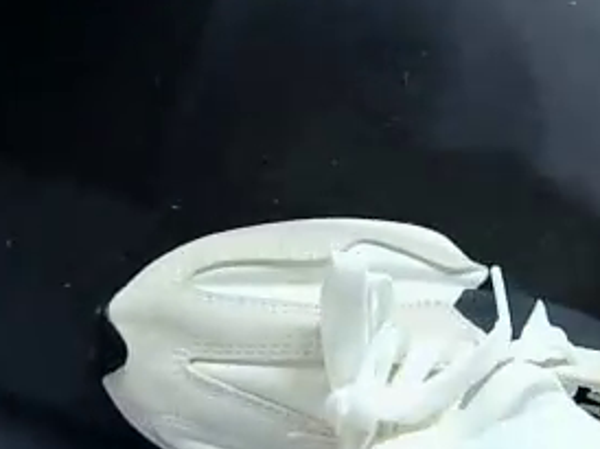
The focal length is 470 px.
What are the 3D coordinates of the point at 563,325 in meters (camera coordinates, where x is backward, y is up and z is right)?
(-0.128, -0.028, 0.085)

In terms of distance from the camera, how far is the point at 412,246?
15.2 cm

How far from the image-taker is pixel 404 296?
134 millimetres

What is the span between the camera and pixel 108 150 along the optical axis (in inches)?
7.46

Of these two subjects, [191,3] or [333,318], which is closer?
[333,318]

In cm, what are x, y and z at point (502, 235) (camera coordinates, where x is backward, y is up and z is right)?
(-21.4, -0.2, 9.9)

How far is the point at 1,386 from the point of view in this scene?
17.2 centimetres

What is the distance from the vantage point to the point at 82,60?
0.191 meters

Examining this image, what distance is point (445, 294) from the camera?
13.5 cm

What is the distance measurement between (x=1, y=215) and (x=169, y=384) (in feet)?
0.403

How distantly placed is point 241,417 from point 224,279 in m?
0.042

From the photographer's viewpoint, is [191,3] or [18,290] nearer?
[18,290]

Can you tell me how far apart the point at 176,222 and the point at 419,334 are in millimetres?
114

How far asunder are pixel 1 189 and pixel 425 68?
0.675 ft

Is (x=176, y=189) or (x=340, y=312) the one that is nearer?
(x=340, y=312)

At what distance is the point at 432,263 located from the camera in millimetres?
149

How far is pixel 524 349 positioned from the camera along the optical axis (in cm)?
11.6

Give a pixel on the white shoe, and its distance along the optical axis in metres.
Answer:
[246,347], 0.128 metres
